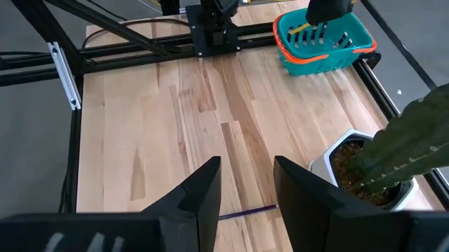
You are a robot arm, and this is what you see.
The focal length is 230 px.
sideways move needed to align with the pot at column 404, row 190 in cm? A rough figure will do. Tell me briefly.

About 26 cm to the right, I think.

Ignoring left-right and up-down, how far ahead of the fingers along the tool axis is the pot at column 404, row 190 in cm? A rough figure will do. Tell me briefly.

About 20 cm, forward only.

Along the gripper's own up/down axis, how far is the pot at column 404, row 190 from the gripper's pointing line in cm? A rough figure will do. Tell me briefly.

16 cm down in the wrist view.

